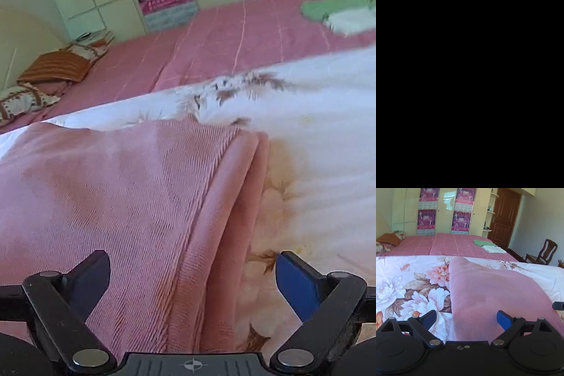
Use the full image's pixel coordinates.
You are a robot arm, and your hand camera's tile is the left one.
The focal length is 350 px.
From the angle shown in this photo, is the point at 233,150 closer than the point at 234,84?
Yes

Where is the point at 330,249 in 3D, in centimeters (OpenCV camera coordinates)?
(8.0, 3.5, 18.4)

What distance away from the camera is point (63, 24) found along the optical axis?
2.31 m

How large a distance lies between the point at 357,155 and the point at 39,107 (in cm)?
145.7

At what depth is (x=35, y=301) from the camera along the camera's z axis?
0.254 ft

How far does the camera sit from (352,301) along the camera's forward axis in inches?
2.96

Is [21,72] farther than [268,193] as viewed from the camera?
Yes

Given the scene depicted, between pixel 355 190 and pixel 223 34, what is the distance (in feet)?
4.13

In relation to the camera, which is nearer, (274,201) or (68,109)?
(274,201)

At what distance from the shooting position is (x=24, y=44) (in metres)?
1.82

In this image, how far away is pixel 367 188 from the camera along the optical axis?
20.3 centimetres

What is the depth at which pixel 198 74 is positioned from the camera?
1.04 metres

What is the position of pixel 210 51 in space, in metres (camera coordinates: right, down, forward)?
(0.078, -0.481, 1.173)

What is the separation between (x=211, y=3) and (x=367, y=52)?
2111 millimetres

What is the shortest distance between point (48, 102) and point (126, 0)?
47.06 inches

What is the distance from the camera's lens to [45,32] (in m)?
2.03

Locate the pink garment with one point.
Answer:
[119,205]

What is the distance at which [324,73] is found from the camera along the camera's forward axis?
0.32 m
